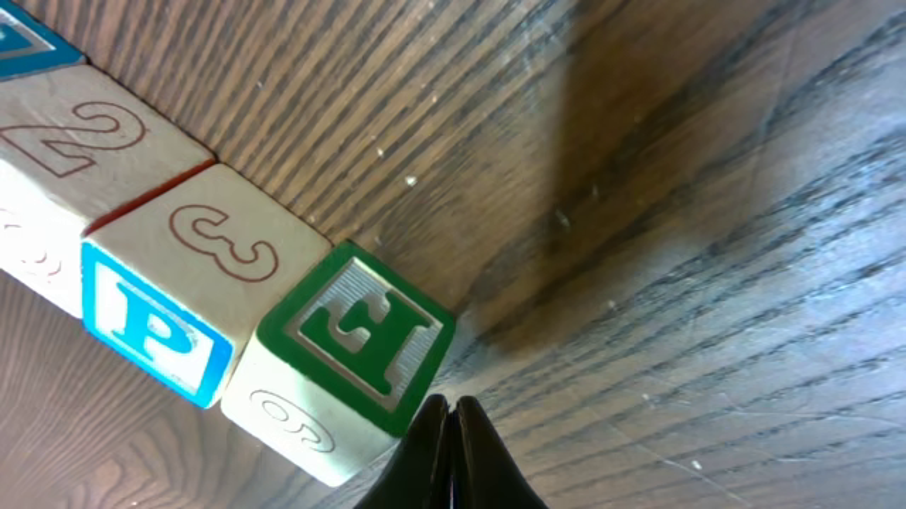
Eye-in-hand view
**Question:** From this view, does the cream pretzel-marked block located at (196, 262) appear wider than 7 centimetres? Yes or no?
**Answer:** no

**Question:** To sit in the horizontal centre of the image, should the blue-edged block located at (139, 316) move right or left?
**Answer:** right

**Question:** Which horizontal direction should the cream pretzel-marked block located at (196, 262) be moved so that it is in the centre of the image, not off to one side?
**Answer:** right

